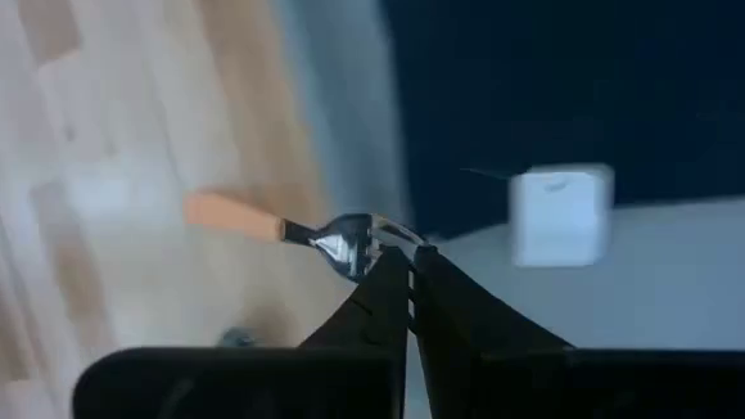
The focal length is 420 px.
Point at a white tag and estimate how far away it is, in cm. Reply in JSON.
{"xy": [560, 194], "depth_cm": 17.7}
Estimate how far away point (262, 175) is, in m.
0.24
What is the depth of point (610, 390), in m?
0.04
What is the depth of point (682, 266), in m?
0.18
